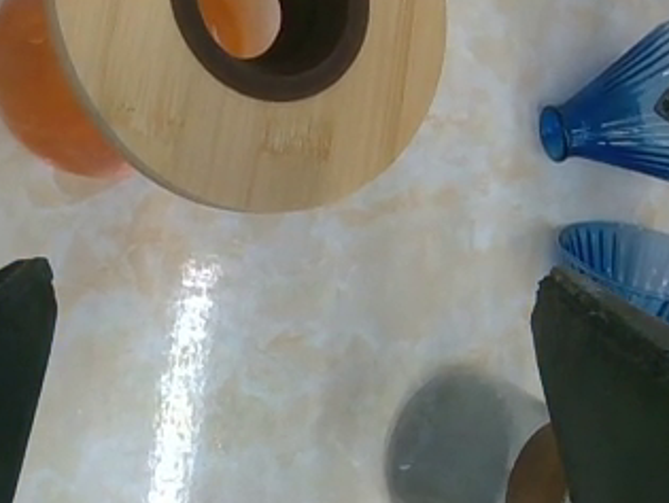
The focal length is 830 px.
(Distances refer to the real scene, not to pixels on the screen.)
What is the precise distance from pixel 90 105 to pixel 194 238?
0.167 m

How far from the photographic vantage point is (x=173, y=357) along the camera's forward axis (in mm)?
358

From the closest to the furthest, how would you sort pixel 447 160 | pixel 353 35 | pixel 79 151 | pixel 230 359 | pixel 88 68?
pixel 88 68 → pixel 353 35 → pixel 79 151 → pixel 230 359 → pixel 447 160

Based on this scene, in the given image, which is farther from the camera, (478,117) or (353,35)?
(478,117)

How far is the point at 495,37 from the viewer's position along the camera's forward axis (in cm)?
45.1

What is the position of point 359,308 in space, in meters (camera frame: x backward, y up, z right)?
(-0.409, -0.027, 0.012)

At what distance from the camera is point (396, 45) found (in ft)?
0.792

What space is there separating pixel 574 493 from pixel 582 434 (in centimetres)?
1.1

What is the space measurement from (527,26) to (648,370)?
39.2 centimetres

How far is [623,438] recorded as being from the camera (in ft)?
0.370

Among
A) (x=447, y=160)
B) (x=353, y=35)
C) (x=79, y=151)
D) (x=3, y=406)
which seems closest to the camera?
(x=3, y=406)

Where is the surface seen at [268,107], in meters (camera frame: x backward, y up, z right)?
(-0.220, 0.039, -0.018)

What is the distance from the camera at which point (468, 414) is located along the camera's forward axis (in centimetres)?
44.5

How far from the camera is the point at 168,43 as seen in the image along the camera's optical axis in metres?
0.204

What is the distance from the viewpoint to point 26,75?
0.301m

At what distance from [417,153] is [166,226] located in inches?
5.51

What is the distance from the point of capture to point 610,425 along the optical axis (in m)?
0.117

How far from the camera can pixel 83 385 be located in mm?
338

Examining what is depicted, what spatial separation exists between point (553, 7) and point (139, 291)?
0.948 feet

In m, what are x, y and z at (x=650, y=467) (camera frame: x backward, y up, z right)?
(-0.105, -0.026, 0.038)

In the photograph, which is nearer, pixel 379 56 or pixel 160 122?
pixel 160 122

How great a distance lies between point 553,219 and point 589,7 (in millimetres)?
130

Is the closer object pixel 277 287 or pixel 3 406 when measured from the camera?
pixel 3 406
